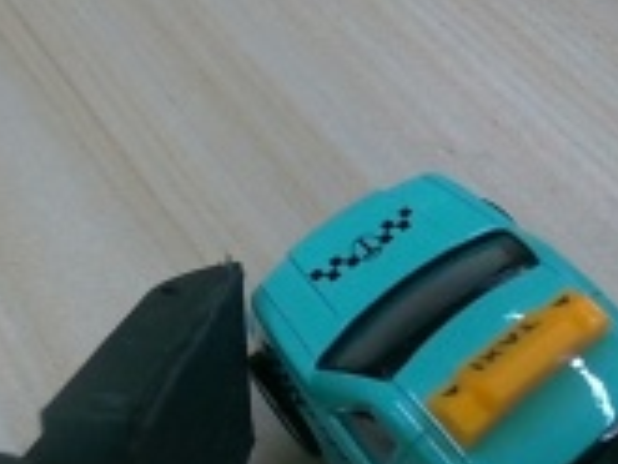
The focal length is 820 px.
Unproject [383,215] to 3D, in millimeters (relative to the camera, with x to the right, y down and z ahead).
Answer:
(10, -2, 107)

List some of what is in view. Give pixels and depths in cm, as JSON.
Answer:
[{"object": "teal toy taxi", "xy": [507, 379], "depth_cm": 8.6}]

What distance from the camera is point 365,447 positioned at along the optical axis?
0.093 metres

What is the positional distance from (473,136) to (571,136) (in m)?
0.017

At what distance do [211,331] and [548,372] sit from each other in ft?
0.119

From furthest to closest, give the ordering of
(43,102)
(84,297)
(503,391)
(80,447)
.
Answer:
1. (43,102)
2. (84,297)
3. (503,391)
4. (80,447)

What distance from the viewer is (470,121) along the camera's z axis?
0.460 ft

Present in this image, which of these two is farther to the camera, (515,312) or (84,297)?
(84,297)

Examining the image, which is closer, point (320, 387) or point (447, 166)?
point (320, 387)

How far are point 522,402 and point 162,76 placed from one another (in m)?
0.096

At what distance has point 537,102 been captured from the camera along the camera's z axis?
0.140m

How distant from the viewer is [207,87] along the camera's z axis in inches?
5.93

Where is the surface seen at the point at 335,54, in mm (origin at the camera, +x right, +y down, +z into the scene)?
(5, -32, 151)

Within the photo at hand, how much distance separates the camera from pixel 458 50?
0.149 meters

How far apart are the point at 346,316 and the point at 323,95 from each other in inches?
2.32

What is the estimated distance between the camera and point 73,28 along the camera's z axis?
0.161 m

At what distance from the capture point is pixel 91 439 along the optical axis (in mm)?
64

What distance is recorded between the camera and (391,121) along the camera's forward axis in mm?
142
